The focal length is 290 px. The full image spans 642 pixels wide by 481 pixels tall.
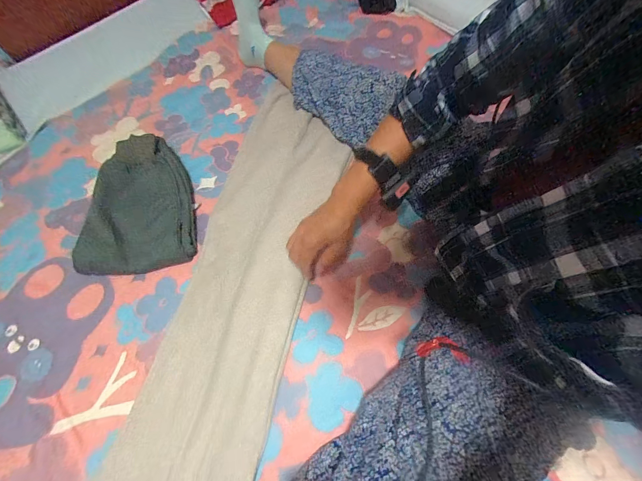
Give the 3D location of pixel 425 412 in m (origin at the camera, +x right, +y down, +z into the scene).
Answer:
(0.128, 0.211, 0.349)

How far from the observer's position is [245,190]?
1.945 feet

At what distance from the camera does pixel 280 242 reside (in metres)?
0.560

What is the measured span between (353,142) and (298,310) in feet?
1.222

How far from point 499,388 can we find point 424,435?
0.353 feet

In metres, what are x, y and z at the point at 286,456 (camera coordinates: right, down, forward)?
(-0.050, 0.317, 0.419)

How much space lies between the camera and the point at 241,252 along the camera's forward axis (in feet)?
1.804

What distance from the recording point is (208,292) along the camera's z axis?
20.23 inches

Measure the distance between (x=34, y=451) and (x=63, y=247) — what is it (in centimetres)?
35.7

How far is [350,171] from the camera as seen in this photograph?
0.426 m

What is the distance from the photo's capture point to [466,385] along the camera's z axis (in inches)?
14.08

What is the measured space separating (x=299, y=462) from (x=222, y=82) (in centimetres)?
89.5

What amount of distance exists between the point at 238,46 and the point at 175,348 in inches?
32.83

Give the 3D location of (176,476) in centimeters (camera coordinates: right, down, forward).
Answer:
(-20.3, 33.4, 40.2)

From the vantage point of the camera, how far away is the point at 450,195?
19.45 inches

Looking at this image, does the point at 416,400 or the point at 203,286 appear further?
the point at 203,286

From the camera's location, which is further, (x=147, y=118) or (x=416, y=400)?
(x=147, y=118)

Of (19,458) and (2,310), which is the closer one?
(19,458)

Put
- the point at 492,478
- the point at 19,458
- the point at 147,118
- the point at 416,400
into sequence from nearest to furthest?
the point at 492,478
the point at 416,400
the point at 19,458
the point at 147,118

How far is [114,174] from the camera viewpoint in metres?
0.573

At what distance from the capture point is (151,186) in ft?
1.934

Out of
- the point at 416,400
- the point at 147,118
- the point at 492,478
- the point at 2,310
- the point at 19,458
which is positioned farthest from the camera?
the point at 147,118

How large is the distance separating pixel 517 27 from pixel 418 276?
369mm
